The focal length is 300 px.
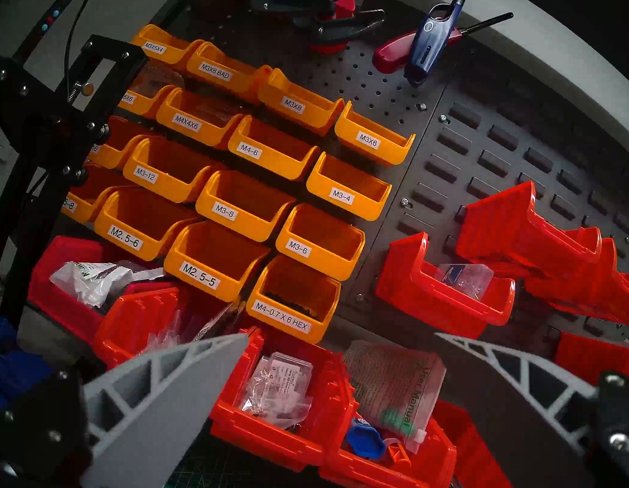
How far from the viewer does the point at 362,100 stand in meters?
0.433

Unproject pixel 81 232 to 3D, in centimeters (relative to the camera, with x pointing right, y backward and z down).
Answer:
(-30.6, -36.2, -1.7)

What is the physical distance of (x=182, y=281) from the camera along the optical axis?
334mm

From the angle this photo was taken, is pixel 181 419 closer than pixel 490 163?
Yes

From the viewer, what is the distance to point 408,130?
42.9cm

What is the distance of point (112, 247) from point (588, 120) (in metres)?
0.787

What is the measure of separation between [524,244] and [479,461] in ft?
0.818

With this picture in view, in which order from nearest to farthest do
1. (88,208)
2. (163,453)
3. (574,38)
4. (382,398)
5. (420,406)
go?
(163,453), (420,406), (382,398), (88,208), (574,38)

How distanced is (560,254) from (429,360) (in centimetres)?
17.2

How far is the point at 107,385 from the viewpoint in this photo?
2.50 inches

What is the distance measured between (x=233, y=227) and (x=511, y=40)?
74.2 centimetres

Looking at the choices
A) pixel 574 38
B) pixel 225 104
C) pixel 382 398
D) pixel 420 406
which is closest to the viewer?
pixel 420 406

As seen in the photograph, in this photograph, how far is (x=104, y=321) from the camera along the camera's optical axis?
21.8 cm

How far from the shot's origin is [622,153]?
0.430 metres

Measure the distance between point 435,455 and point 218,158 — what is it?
0.439 meters

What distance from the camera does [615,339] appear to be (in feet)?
1.296

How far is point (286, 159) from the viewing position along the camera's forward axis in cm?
33.7

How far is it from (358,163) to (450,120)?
166 millimetres

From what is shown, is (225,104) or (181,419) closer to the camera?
(181,419)

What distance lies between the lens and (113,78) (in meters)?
0.283

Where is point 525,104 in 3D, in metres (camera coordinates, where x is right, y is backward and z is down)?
(0.354, -0.435, -0.241)

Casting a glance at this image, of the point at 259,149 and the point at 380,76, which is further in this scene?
the point at 380,76

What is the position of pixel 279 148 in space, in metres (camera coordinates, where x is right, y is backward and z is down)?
(-0.049, -0.406, -0.131)
